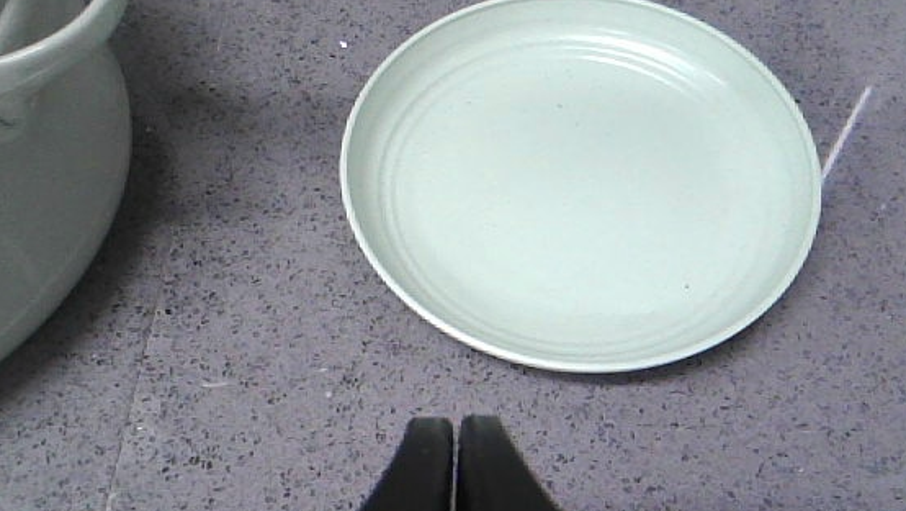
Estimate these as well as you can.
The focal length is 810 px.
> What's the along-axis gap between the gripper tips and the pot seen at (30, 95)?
16.2 cm
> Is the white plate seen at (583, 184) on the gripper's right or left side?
Right
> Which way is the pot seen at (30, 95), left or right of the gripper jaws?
Left
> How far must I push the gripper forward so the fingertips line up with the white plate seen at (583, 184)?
24.7 cm
